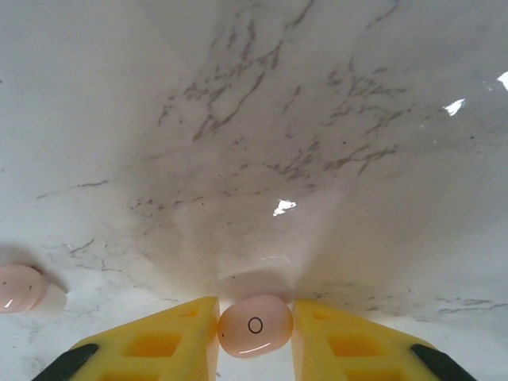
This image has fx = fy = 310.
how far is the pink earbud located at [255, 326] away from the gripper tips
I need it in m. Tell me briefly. The pink earbud located at [255, 326] lies roughly 0.007 metres from the fingertips.
